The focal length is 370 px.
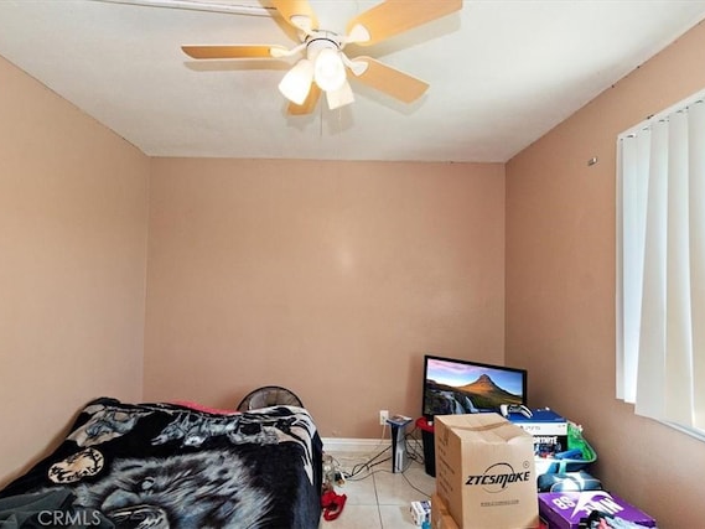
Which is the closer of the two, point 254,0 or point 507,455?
point 254,0

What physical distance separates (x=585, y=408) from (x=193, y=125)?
3.08 metres

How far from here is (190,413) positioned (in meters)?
2.41

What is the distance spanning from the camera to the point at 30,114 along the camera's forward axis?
1.95m

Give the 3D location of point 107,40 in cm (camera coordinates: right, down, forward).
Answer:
(-110, -100, 162)

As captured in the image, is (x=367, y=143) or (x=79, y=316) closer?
(x=79, y=316)

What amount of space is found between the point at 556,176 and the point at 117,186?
3182 millimetres

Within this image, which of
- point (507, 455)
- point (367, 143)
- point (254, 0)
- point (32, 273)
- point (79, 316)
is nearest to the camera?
point (254, 0)

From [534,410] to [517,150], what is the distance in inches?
77.8

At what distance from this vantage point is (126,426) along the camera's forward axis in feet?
7.38

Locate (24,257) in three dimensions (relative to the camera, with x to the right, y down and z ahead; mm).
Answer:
(-1761, -40, 1929)

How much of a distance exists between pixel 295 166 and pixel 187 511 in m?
2.57

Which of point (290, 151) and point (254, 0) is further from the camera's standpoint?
point (290, 151)

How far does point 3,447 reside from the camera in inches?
71.9

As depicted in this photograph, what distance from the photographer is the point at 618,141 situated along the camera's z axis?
6.32 ft

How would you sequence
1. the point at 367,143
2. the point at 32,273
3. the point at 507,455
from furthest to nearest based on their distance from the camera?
the point at 367,143, the point at 32,273, the point at 507,455

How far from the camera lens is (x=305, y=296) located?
10.7 ft

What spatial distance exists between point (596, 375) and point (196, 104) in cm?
283

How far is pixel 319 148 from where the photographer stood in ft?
9.88

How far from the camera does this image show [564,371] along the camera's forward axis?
239cm

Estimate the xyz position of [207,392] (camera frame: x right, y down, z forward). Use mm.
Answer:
(-1266, 1111, 3182)

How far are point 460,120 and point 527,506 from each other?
2.19 m

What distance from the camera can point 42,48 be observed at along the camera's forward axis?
1699mm
